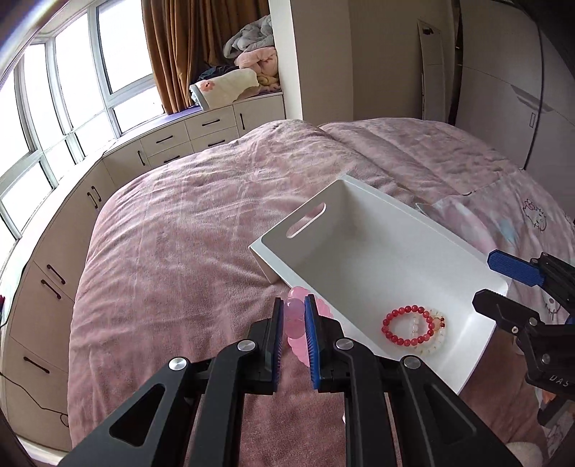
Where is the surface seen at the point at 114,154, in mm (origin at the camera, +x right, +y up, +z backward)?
(-1293, 687, -1129)

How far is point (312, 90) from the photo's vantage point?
3.582 ft

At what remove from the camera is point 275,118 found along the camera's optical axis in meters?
1.447

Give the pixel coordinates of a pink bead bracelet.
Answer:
(295,325)

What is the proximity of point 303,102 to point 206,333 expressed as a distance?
1.336 m

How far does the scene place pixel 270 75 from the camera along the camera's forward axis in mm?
1260

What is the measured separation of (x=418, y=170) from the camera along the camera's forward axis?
1.629 feet

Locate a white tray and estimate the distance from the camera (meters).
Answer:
[359, 244], 0.361 meters

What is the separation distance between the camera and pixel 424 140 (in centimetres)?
68.4

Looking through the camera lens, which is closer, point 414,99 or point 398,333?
point 398,333

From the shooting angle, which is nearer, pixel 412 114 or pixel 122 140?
pixel 122 140

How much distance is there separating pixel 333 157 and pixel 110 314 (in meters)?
0.580

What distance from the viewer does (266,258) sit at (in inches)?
10.26

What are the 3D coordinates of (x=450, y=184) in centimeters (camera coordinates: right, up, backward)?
(45.2, 17.9, -48.3)

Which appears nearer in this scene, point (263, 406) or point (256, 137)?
point (263, 406)

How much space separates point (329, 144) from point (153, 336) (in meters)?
0.566

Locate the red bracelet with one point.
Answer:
[409, 325]

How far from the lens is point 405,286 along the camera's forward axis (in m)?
0.297

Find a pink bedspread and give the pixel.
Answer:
(186, 222)

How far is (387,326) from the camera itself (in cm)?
26.6

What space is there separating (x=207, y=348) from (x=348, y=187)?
0.317 metres
